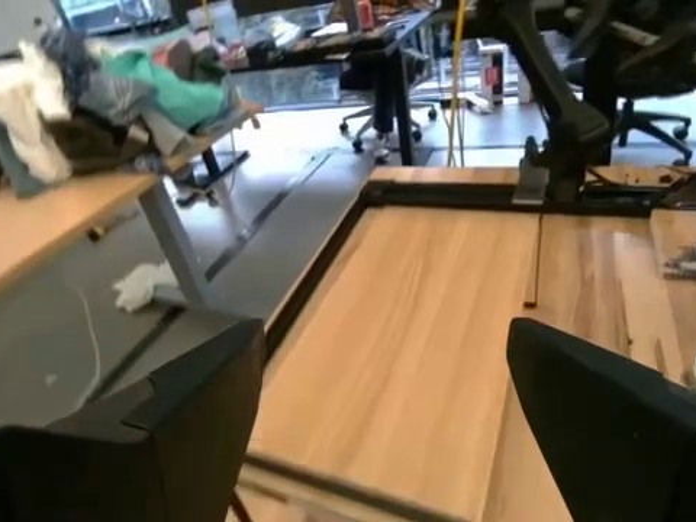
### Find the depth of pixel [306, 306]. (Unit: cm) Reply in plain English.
Looking through the camera, pixel [306, 306] is about 73.2 cm away.

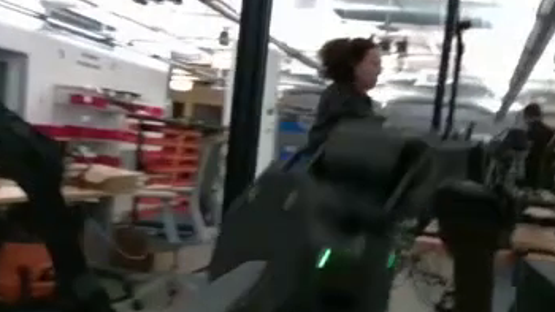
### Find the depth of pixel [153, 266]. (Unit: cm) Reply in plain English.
Looking through the camera, pixel [153, 266] is about 361.2 cm away.

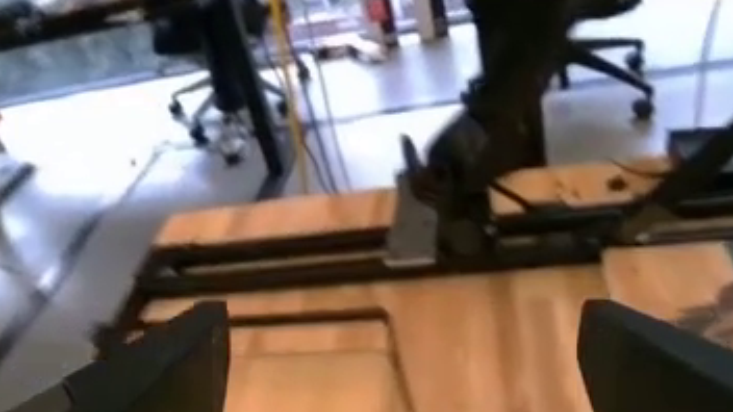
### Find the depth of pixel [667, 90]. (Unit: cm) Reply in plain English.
Looking through the camera, pixel [667, 90] is about 259.5 cm away.

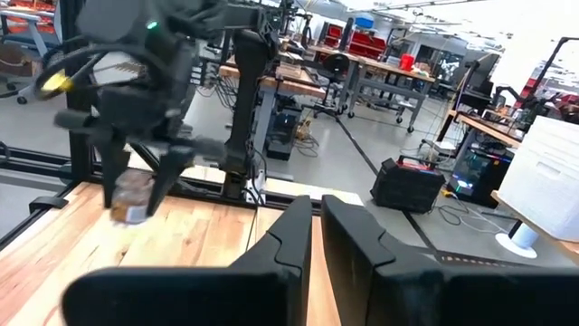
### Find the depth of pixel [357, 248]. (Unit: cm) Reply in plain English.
Looking through the camera, pixel [357, 248] is about 6.9 cm away.

